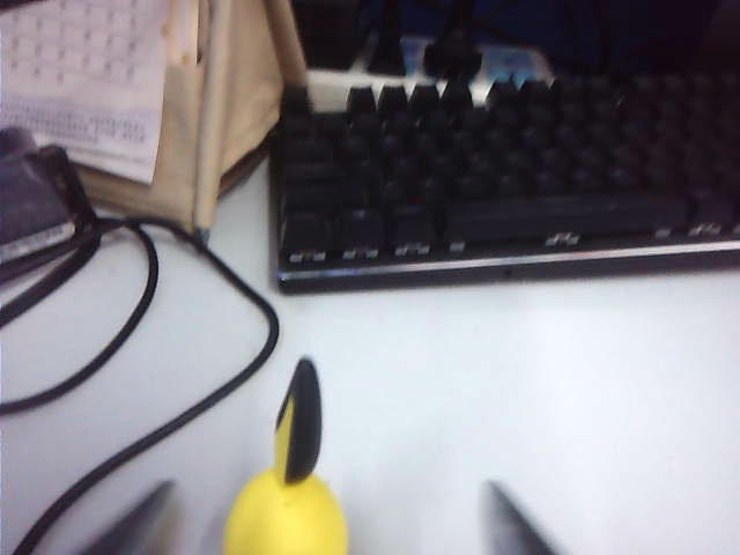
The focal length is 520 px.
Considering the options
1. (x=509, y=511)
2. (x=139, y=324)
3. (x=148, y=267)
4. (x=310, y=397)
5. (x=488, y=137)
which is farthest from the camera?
(x=488, y=137)

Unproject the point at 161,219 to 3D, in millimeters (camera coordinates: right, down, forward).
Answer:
(-108, -29, 260)

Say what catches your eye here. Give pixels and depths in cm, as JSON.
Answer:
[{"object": "keyboard", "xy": [508, 174], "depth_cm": 25.4}, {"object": "yellow doll", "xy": [290, 509], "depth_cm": 11.9}]

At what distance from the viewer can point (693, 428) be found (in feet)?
0.649

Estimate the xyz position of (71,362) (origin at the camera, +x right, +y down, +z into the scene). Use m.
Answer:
(-0.120, 0.033, 0.206)

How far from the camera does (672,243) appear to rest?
0.248m

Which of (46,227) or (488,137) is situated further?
(488,137)

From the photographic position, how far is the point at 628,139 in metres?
0.277

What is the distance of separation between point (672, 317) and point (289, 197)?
18.3 cm

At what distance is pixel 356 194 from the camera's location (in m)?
0.243

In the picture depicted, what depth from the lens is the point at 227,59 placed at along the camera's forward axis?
9.27 inches

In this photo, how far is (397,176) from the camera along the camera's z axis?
25.4cm

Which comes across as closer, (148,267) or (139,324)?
(139,324)

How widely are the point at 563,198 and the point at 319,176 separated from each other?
11.5 centimetres

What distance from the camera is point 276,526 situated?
117 mm

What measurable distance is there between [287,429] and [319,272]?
0.117 metres

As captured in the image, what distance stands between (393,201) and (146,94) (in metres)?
0.124

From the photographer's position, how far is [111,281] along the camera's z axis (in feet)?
0.788
